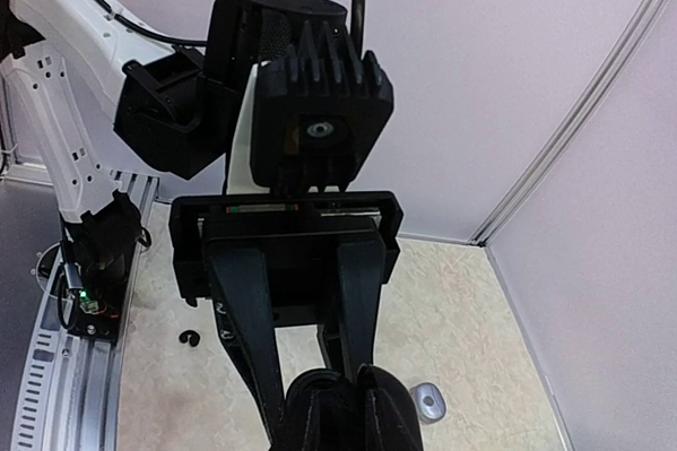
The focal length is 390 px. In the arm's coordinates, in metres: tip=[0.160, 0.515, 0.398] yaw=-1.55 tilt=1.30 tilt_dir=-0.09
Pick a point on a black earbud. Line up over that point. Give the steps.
Black earbud: at (189, 336)
Going straight down, the gripper lands at: (341, 406)
Error right in the image ≈ -0.069 m
Error up in the image ≈ 0.203 m
Image right, in the arm's axes = (cos(yaw), sin(yaw)) = (cos(-1.55), sin(-1.55)) = (0.021, -1.000)
Image up, in the arm's axes = (-sin(yaw), cos(yaw)) = (1.000, 0.021)
Move = error right × image right + error up × image up = -0.069 × (0.021, -1.000) + 0.203 × (1.000, 0.021) = (0.202, 0.073) m
Goal = tip + move = (0.160, 0.515) + (0.202, 0.073) = (0.362, 0.588) m
Distance to move = √(0.202² + 0.073²) = 0.215 m
Lined up to begin with (within 0.02 m)? 0.215 ≥ 0.02, so no
